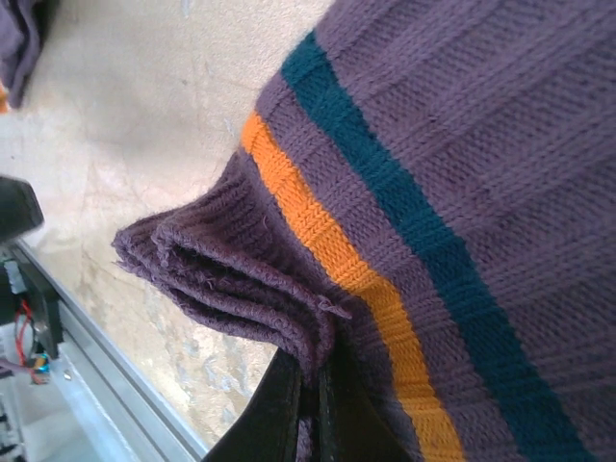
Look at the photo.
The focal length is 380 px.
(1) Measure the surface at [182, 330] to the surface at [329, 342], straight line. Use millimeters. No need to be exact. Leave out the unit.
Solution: 109
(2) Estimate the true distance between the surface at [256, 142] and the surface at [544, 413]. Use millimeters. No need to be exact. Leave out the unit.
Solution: 74
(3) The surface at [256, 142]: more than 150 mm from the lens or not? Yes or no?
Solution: no
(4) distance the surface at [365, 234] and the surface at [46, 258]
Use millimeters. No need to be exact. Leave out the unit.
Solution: 347
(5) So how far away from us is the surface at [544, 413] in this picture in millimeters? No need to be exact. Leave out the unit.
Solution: 62
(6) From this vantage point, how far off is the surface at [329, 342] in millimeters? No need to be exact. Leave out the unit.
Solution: 77
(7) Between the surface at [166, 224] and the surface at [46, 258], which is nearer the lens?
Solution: surface at [166, 224]
